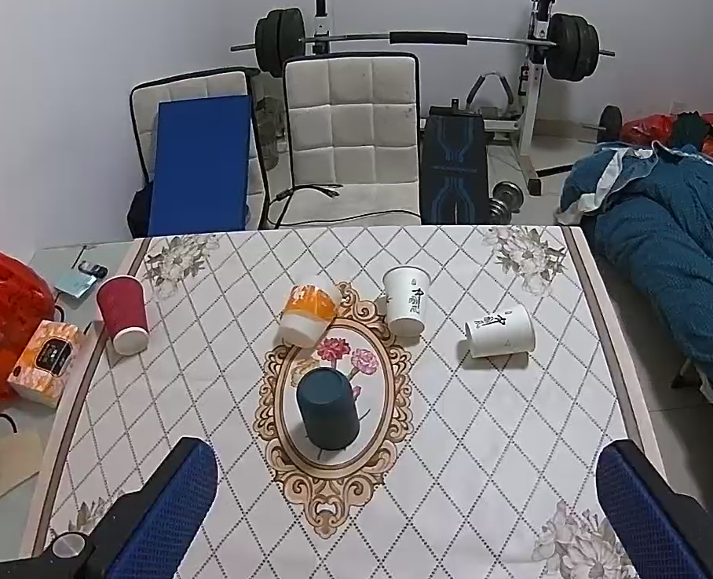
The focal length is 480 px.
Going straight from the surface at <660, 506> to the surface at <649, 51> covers 2.8m.
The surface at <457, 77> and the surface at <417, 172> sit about 1.1m from each other.
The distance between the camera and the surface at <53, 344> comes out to 0.7m.
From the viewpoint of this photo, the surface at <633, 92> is 2.2m away.
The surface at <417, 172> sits 1.5m from the camera.
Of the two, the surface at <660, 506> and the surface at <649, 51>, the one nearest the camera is the surface at <660, 506>.
